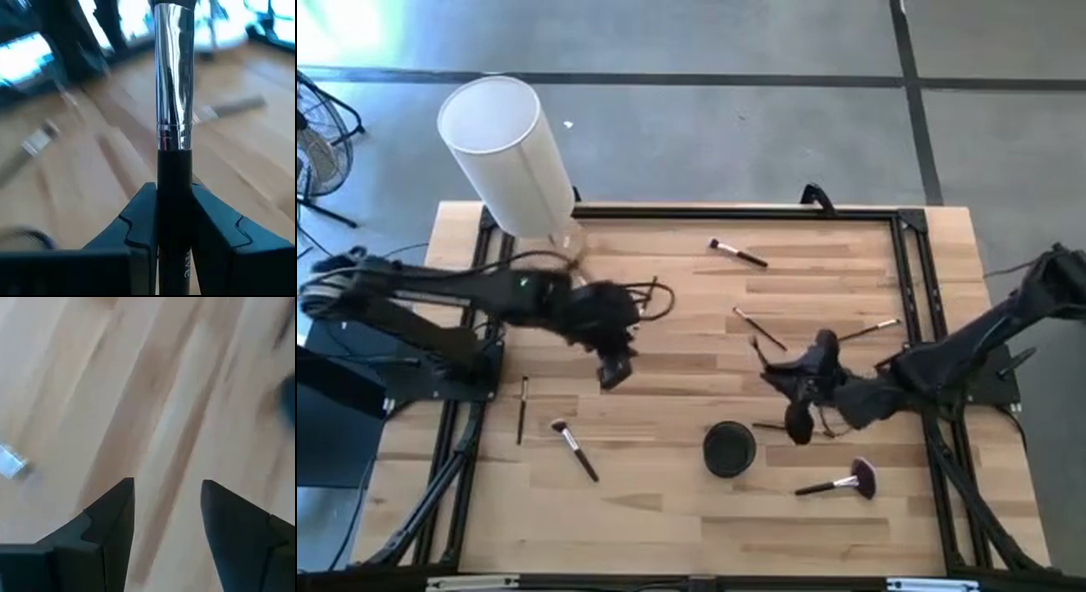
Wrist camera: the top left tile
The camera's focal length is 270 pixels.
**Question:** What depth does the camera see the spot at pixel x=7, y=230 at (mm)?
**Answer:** 328 mm

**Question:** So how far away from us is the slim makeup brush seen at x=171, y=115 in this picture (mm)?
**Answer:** 91 mm

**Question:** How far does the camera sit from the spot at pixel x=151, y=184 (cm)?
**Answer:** 10.4 cm

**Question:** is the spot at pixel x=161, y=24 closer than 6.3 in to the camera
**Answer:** yep

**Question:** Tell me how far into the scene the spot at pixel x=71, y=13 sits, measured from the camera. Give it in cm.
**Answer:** 53.1 cm

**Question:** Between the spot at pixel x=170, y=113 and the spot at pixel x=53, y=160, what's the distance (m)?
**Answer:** 0.360 m

